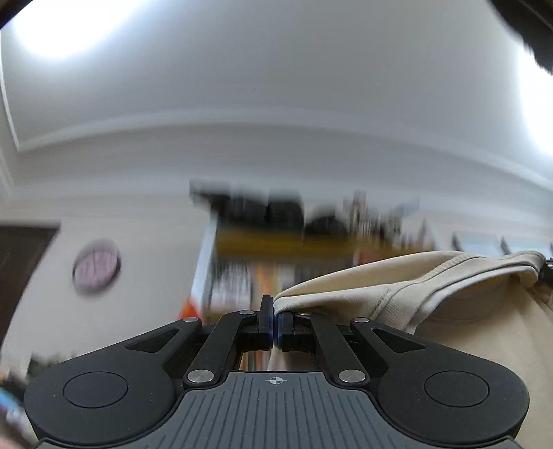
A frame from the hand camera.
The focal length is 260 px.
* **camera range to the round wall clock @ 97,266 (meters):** 0.830
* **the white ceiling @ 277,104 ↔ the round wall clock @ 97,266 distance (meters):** 0.956
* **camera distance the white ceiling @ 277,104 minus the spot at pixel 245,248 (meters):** 0.141
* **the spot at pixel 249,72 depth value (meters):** 0.834
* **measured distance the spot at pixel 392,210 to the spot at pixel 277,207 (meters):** 0.597
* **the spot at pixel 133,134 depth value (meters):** 0.941
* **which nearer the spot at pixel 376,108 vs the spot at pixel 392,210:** spot at pixel 376,108
